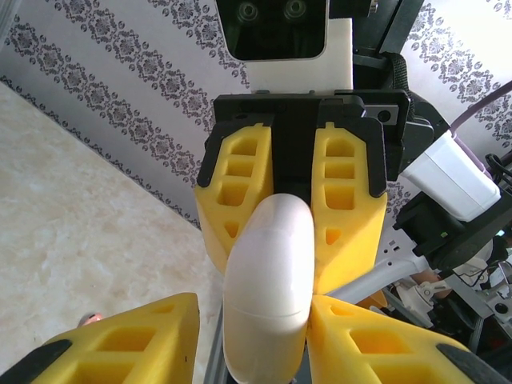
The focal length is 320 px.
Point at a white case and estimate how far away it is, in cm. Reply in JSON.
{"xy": [268, 256], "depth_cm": 7.1}
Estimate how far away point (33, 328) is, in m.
0.360
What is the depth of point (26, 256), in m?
0.413
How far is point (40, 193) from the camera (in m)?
0.501
